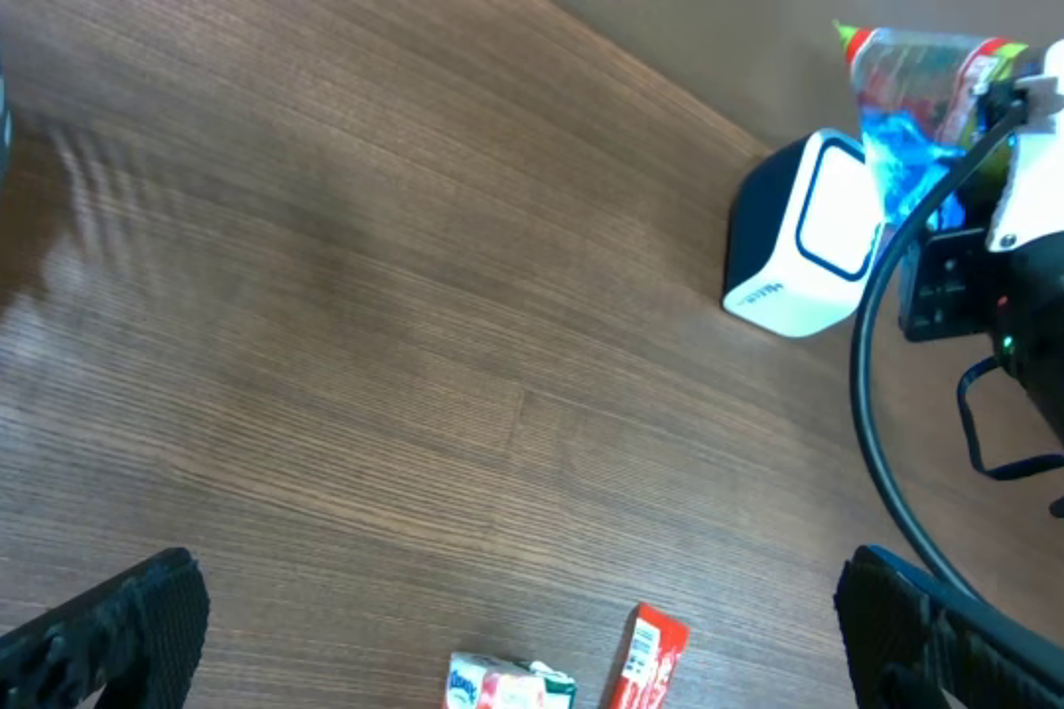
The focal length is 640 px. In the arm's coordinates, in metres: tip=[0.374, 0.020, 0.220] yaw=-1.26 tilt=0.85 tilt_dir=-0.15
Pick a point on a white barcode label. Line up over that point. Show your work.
White barcode label: pixel (645, 646)
Spot straight below the gripper: (294, 551)
Offset right in the picture ≈ 0.197 m
Offset up in the picture ≈ -0.053 m
Picture right, in the arm's axes = (cos(yaw), sin(yaw)) = (cos(-1.26), sin(-1.26)) = (0.306, -0.952)
Picture up, in the arm's axes = (-sin(yaw), cos(yaw)) = (0.952, 0.306)
Move = offset right × picture right + offset up × picture up = 0.197 × (0.306, -0.952) + (-0.053) × (0.952, 0.306) = (0.010, -0.204) m
New position = tip + move = (0.374, 0.020) + (0.010, -0.204) = (0.384, -0.184) m
Distance to move = √(0.010² + (-0.204)²) = 0.204 m
Already lined up (within 0.02 m)? 0.204 ≥ 0.02, so no
